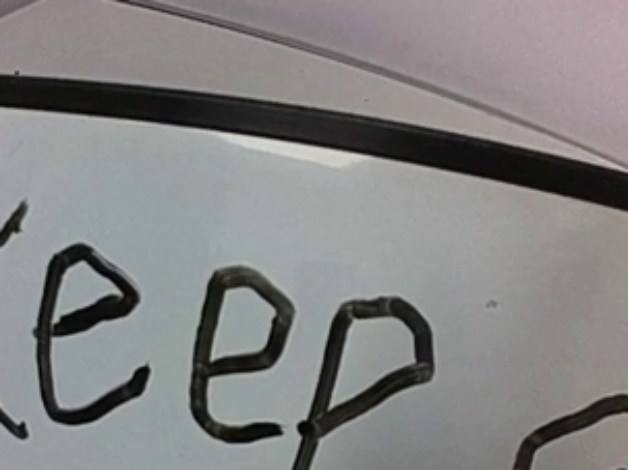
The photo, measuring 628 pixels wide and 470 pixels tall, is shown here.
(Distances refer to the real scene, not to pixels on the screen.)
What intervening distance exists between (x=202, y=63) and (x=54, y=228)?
1.630ft

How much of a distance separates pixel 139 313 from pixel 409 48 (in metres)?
0.54

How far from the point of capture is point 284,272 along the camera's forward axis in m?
0.11

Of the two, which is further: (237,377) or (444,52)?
(444,52)

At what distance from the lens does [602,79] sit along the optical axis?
0.53m

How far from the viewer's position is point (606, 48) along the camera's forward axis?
1.706ft

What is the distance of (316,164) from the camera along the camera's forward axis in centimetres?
10.6

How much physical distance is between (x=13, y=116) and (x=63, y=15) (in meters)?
0.62

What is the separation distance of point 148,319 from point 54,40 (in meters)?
0.58

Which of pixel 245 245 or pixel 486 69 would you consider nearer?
pixel 245 245

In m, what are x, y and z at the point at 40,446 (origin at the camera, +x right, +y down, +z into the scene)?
(-0.052, 0.039, 0.124)

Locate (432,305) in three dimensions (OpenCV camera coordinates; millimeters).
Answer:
(18, 10, 107)

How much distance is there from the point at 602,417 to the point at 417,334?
1.30 inches

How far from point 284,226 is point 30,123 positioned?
0.05 meters

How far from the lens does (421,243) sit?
105 mm

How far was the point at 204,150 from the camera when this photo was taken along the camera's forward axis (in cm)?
10.8

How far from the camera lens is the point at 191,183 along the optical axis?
109mm

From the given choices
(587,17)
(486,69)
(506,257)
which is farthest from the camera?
(486,69)

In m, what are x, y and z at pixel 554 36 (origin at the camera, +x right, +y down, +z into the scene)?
(0.192, -0.162, 0.540)

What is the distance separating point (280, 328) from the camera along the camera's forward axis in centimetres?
11.2

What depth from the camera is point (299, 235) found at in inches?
4.26

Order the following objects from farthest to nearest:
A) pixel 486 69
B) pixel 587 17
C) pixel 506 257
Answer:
pixel 486 69, pixel 587 17, pixel 506 257

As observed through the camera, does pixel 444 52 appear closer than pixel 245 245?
No
